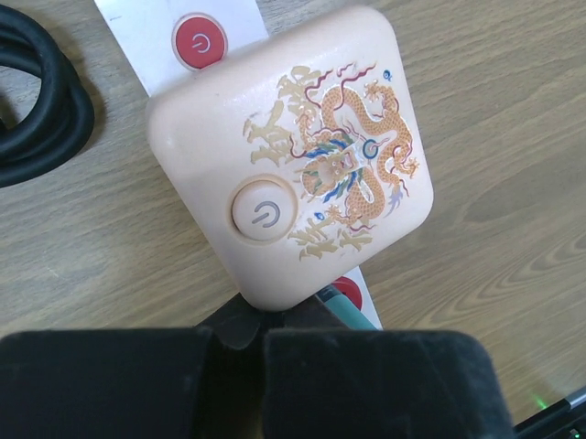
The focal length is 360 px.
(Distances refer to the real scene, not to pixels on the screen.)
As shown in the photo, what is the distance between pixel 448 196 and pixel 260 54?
165 mm

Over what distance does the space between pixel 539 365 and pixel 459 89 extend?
0.270 m

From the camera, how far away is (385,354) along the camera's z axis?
3.2cm

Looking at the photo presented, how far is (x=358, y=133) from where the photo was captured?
0.284ft

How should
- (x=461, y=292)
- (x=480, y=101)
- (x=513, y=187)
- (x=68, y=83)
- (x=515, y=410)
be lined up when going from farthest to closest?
(x=515, y=410)
(x=461, y=292)
(x=513, y=187)
(x=480, y=101)
(x=68, y=83)

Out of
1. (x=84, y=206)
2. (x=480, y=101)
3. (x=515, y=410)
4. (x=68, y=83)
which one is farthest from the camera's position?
(x=515, y=410)

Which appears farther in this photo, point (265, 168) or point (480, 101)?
point (480, 101)

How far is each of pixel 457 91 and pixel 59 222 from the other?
198 millimetres

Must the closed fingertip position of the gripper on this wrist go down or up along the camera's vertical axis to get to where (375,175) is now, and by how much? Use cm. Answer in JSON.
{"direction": "up", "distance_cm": 2.9}

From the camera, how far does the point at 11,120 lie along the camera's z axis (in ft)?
0.428

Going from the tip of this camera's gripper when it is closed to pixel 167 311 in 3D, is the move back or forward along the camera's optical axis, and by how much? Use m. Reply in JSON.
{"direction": "forward", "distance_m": 0.031}

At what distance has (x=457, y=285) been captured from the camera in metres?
0.241

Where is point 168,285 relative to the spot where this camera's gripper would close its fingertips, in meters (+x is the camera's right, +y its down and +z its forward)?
(-0.057, 0.014, 0.026)

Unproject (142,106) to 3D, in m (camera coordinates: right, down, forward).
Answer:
(-0.061, -0.047, 0.142)

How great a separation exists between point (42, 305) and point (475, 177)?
0.771 ft

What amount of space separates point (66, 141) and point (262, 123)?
0.306 feet

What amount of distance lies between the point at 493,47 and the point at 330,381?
208 millimetres

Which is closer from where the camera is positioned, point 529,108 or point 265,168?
point 265,168

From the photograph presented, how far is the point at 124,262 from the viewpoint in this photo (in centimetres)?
16.4

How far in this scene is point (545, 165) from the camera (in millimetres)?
224

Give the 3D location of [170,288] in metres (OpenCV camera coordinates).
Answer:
(-0.062, 0.032, 0.176)

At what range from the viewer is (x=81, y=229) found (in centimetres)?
15.3

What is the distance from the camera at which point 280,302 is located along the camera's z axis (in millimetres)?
90

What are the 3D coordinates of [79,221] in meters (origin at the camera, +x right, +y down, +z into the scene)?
(-0.092, -0.001, 0.151)

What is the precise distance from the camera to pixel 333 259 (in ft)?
0.299

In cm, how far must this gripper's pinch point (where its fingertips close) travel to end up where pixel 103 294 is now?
8.7

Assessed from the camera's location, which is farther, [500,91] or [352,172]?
[500,91]
